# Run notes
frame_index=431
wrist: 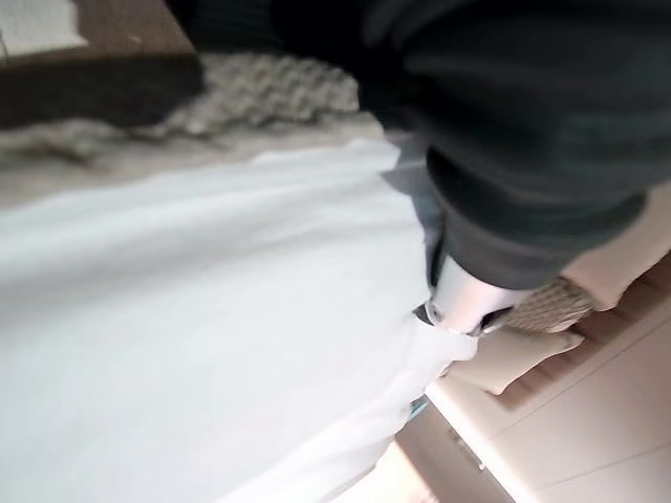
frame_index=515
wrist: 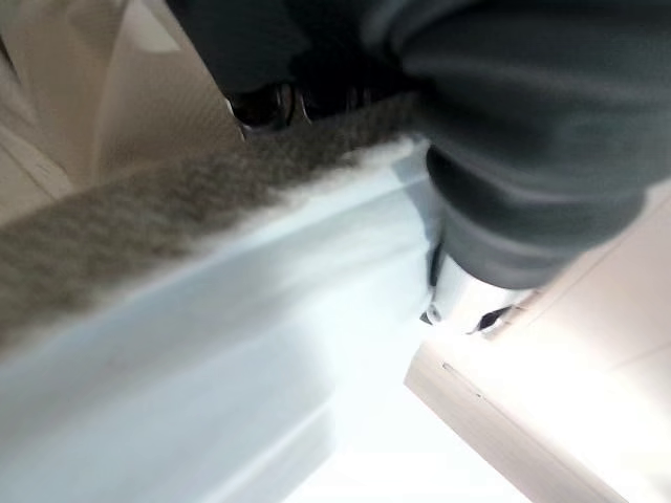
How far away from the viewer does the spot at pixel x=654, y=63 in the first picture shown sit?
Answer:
Relative to the camera, the spot at pixel x=654, y=63 in the first picture shown sits at a depth of 8.6 cm.
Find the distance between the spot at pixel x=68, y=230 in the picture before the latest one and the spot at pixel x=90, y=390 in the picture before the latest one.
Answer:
The segment joining the spot at pixel x=68, y=230 in the picture before the latest one and the spot at pixel x=90, y=390 in the picture before the latest one has a length of 5.8 cm.
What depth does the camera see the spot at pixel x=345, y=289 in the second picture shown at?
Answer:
The spot at pixel x=345, y=289 in the second picture shown appears at a camera distance of 11.2 cm.
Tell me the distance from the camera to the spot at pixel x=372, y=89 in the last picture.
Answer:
The distance from the camera to the spot at pixel x=372, y=89 in the last picture is 8.5 cm.
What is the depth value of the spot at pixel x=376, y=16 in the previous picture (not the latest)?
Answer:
In camera coordinates, the spot at pixel x=376, y=16 in the previous picture (not the latest) has a depth of 9.0 cm.
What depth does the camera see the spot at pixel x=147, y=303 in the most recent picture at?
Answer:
The z-distance from the camera to the spot at pixel x=147, y=303 in the most recent picture is 7.5 cm.
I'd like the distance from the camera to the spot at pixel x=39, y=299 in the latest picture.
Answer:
Along the camera's viewing axis, the spot at pixel x=39, y=299 in the latest picture is 6.5 cm out.
